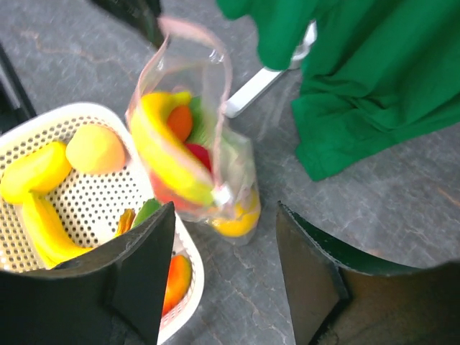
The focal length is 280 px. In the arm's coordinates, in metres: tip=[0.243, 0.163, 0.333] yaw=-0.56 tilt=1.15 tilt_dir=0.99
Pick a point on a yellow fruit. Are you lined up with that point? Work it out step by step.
Yellow fruit: at (39, 172)
Spot straight below the gripper: (221, 242)
Gap right in the picture ≈ -0.276 m
Gap up in the picture ≈ 0.103 m
Picture right, in the arm's axes = (cos(yaw), sin(yaw)) = (cos(-0.56), sin(-0.56)) = (0.847, -0.531)
Picture up, in the arm's axes = (-sin(yaw), cos(yaw)) = (0.531, 0.847)
Move = gap right · picture right + gap up · picture up = -0.276 · (0.847, -0.531) + 0.103 · (0.531, 0.847) = (-0.179, 0.234) m
Target = tip + move = (0.243, 0.163) + (-0.179, 0.234) = (0.064, 0.397) m
Length of the move = √((-0.179)² + 0.234²) = 0.295 m
Lined up (within 0.02 m)? 0.295 ≥ 0.02, so no
